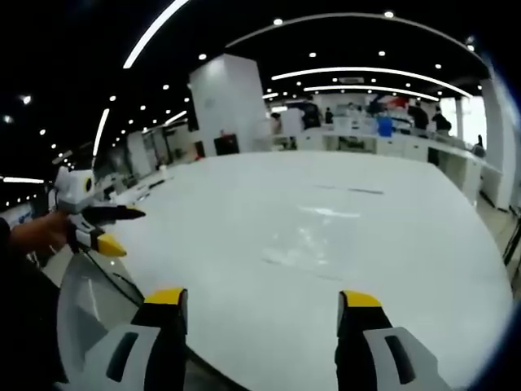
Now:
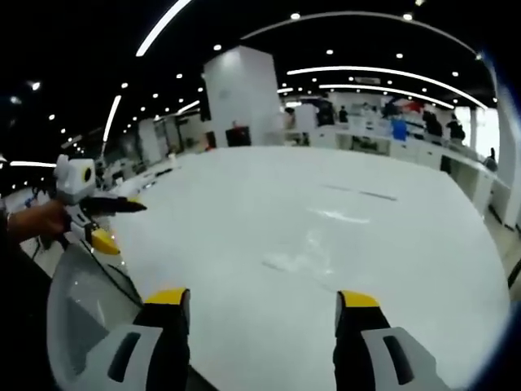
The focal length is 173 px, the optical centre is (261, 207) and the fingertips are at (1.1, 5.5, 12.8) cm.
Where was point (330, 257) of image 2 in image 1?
[323, 250]
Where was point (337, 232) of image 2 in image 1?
[328, 227]
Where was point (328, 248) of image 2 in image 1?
[321, 242]
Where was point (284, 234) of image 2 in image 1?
[278, 232]
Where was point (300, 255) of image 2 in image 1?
[294, 250]
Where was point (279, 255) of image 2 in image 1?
[274, 252]
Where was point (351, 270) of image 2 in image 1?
[343, 261]
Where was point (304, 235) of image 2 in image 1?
[297, 232]
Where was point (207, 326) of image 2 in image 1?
[207, 323]
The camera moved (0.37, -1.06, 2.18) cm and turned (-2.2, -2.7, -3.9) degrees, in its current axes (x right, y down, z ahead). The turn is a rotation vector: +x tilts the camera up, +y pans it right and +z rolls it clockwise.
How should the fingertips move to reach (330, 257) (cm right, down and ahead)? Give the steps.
In image 1: (323, 250)
Lens distortion: small
Corrected for the turn = (323, 250) rotated by (2.2, 2.7, 3.9) degrees = (329, 248)
Disparity in y = 248 - 257 = -9 px, too small to triangulate
Depth ≈ 28.5 cm
Right of the camera ≈ 12.4 cm
Down from the camera ≈ 8.9 cm
From the fingertips = (right, down, depth) - fingertips = (12.4, 8.9, 28.5) - (1.1, 5.5, 12.8) = (11.3, 3.4, 15.7) cm
Between the fingers? no
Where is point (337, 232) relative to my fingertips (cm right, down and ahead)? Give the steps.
In image 1: (328, 227)
Lens distortion: small
Corrected for the turn = (328, 227) rotated by (2.2, 2.7, 3.9) degrees = (336, 225)
Disparity in y = 225 - 232 = -7 px, too small to triangulate
Depth ≈ 33.9 cm
Right of the camera ≈ 16.2 cm
Down from the camera ≈ 5.3 cm
From the fingertips = (right, down, depth) - fingertips = (16.2, 5.3, 33.9) - (1.1, 5.5, 12.8) = (15.1, -0.2, 21.1) cm
Between the fingers? no
